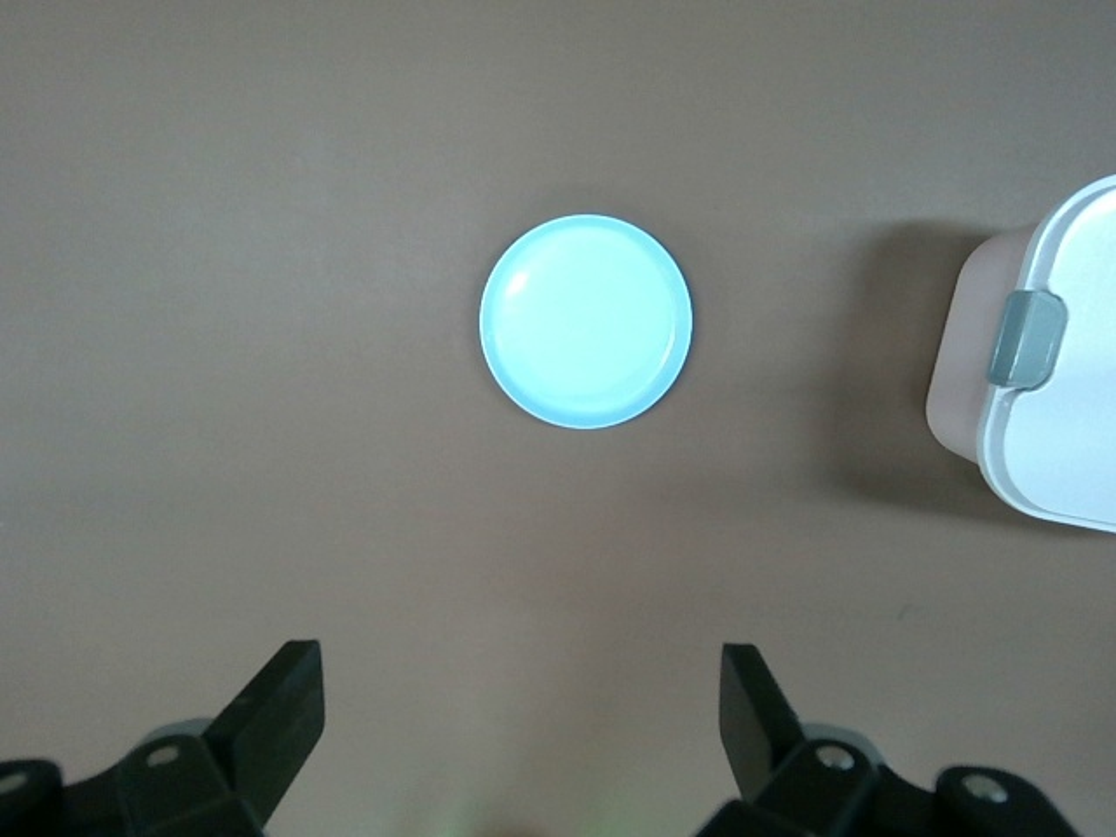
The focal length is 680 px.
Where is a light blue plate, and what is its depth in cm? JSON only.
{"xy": [586, 314], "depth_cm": 60.1}
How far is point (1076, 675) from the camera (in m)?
0.66
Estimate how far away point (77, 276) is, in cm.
61.5
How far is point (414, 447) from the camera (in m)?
0.64
